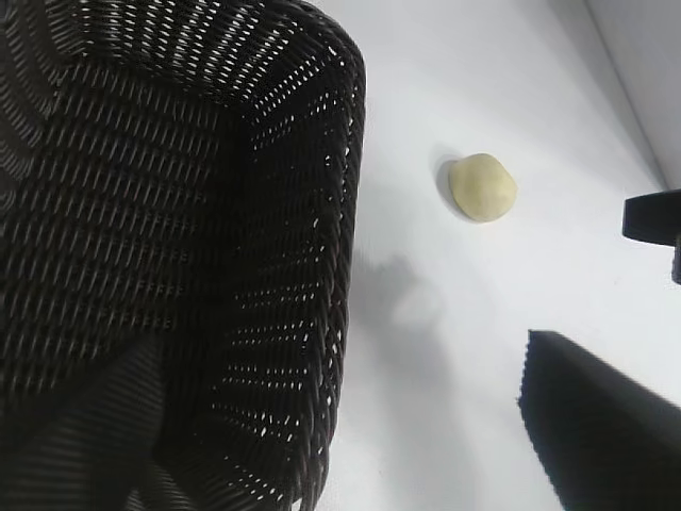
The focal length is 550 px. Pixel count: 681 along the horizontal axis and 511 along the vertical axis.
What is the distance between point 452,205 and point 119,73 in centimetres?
36.3

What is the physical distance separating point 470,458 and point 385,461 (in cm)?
9.5

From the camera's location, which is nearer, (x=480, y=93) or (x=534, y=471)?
(x=534, y=471)

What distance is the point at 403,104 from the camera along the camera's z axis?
62.7 centimetres

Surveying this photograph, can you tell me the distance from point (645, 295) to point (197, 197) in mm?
628

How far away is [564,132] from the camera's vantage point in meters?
0.784

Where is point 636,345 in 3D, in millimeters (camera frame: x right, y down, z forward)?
(367, 131, 701)

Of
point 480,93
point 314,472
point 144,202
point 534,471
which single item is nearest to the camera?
point 314,472

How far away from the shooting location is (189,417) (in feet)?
1.149

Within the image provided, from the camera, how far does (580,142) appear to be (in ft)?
2.616

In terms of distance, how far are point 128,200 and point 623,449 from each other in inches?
13.80

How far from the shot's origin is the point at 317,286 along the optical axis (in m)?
0.316

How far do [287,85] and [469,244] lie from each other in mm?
283

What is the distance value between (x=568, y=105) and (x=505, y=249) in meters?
0.311

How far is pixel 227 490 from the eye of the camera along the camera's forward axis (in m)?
0.275

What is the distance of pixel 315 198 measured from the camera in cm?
35.4

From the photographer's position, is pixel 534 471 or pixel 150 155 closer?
pixel 150 155

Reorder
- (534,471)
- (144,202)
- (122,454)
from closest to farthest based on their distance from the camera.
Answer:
(122,454) → (144,202) → (534,471)

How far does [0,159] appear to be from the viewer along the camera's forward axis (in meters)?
0.330

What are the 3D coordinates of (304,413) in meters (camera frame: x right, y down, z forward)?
(-0.021, 0.087, 0.279)

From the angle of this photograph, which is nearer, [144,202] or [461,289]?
[144,202]

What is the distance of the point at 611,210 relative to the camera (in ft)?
2.554

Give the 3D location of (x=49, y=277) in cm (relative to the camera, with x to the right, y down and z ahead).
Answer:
(-18.0, 2.1, 33.4)
